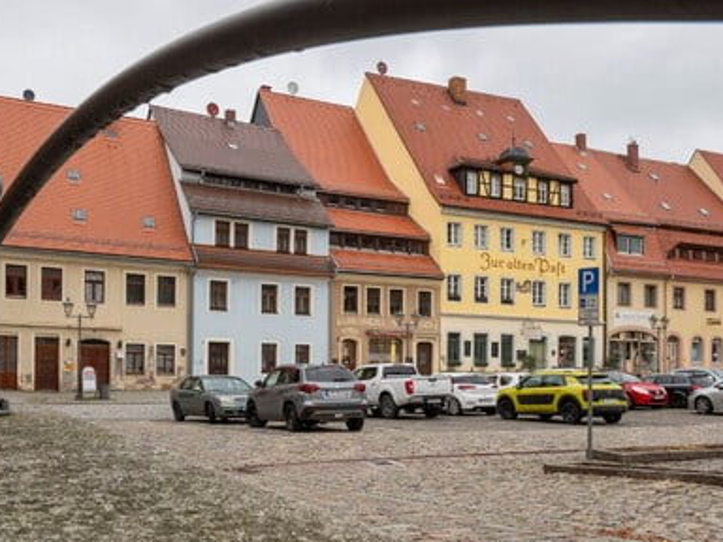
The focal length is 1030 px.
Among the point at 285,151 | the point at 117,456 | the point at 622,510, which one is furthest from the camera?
the point at 285,151

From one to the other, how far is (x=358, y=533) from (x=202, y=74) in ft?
3.54

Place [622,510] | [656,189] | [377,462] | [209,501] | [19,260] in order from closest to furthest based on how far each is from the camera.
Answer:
[209,501] < [622,510] < [377,462] < [19,260] < [656,189]

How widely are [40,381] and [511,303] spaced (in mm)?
22491

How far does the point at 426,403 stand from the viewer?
2956 cm

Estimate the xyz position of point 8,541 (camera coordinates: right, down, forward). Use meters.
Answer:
(-0.48, 0.37, 1.45)

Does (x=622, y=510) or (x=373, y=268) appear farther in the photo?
(x=373, y=268)

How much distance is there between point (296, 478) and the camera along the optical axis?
13.0 metres

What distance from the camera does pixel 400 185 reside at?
52647mm

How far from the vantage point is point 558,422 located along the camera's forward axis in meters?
27.3

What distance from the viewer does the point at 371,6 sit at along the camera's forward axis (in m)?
1.28

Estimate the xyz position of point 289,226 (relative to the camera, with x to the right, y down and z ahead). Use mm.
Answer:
(-3209, -1971, 47386)

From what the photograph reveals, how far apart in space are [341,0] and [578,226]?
54.1 metres

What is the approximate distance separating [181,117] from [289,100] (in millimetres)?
7056

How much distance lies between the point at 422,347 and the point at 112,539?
159 feet

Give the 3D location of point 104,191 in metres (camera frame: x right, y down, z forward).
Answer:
(-10.99, -3.41, 46.30)

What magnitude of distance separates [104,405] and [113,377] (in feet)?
31.8

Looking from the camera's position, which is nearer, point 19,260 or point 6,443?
point 6,443

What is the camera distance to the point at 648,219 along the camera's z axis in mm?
56750

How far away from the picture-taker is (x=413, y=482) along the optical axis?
12453 mm

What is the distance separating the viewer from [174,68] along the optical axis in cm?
228

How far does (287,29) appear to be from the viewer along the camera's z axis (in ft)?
5.37
